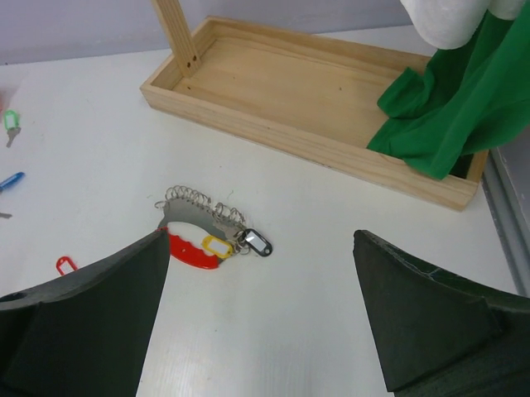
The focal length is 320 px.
Operator: What distance separates the yellow tag from the camera, in cm? Digits only.
Robot: 46.3
Operator: Measure the sideways offset of the yellow tag from the jaws. I need it in cm. Digits only. Use signs: + is right.
Robot: -7.2
